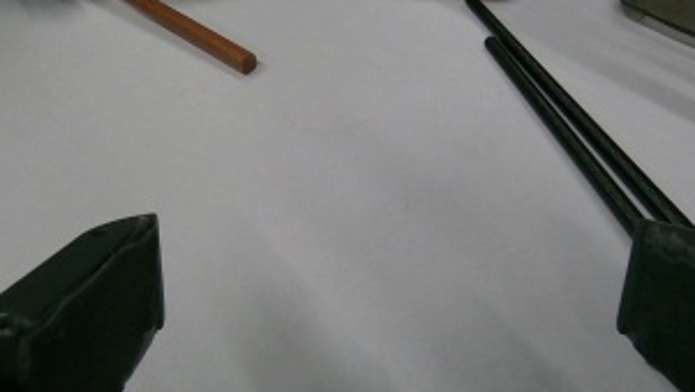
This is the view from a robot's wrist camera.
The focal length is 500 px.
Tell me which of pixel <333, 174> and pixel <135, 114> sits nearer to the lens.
Pixel <333, 174>.
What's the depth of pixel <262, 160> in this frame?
6.6 inches.
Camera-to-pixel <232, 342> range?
5.2 inches.
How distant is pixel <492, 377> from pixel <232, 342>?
2.6 inches.
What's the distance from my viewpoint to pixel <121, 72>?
8.2 inches.
